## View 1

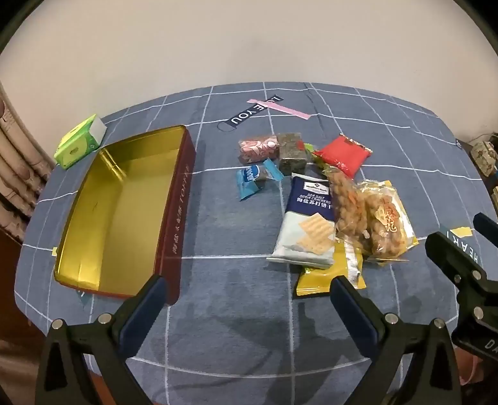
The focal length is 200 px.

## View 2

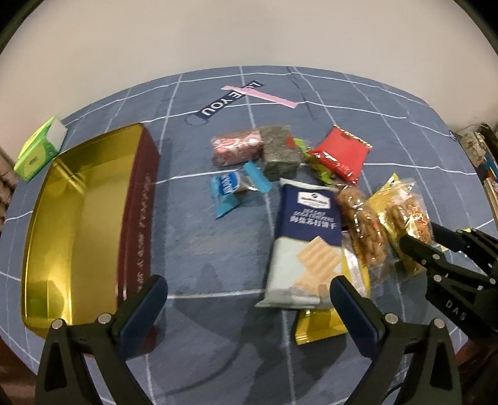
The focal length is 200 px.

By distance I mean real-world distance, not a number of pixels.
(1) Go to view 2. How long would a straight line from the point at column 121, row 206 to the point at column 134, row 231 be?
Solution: 7.1 centimeters
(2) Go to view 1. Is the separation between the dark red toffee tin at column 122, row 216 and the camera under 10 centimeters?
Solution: nope
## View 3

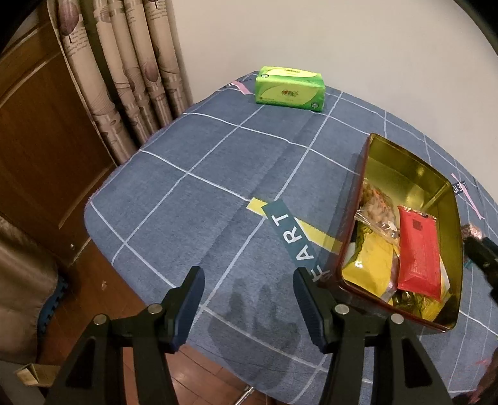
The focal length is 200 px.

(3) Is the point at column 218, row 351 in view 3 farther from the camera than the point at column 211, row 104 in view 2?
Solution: nope
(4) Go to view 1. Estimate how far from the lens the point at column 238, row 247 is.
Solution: 20.6 centimeters
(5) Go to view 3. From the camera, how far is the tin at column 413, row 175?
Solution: 24.0 centimeters
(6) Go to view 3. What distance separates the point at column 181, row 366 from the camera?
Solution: 50.1 centimeters
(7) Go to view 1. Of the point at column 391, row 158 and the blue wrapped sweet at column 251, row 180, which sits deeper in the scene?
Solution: the point at column 391, row 158
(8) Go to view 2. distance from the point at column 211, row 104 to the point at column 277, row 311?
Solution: 28.6 centimeters
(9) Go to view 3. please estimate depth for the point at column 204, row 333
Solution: 14.8 centimeters
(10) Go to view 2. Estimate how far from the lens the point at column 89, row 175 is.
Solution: 21.4 centimeters
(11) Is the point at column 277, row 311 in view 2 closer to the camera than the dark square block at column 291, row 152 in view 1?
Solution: yep
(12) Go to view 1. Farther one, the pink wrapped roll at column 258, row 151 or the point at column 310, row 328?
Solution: the pink wrapped roll at column 258, row 151
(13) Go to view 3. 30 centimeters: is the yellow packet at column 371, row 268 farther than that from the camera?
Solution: nope
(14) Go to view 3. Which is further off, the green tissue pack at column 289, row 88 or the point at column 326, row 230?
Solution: the green tissue pack at column 289, row 88
